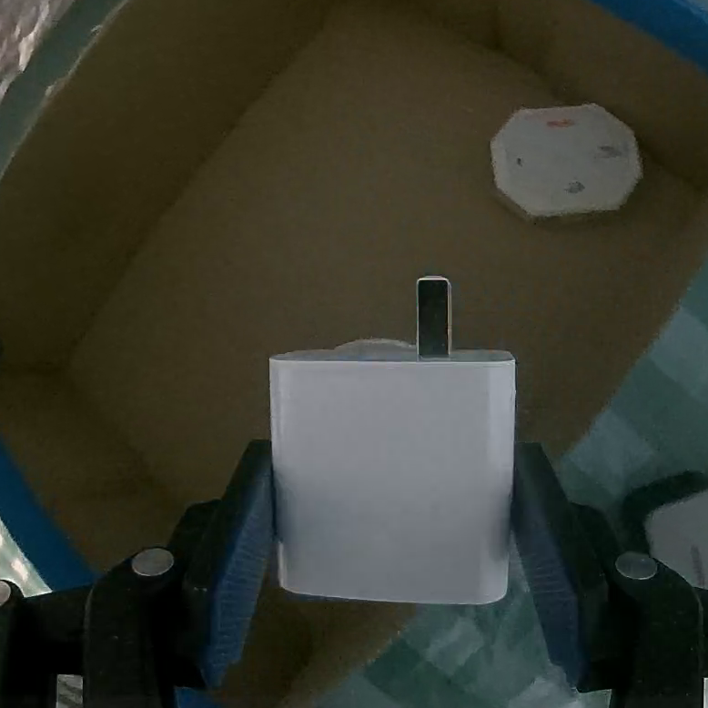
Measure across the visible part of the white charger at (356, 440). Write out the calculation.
Actual span ≈ 4.7 cm
Opposite edges: (271, 440), (515, 440)
Apparent span = 515 - 271 = 244 px
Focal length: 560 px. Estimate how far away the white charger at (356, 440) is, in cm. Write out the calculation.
Depth = focal length × actual span / apparent span = 560 × 4.7 / 244 = 10.8 cm
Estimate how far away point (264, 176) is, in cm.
28.7
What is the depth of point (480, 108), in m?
0.27
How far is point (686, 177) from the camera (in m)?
0.24
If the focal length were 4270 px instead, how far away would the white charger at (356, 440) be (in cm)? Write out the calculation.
Depth = focal length × actual span / apparent span = 4270 × 4.7 / 244 = 82.2 cm
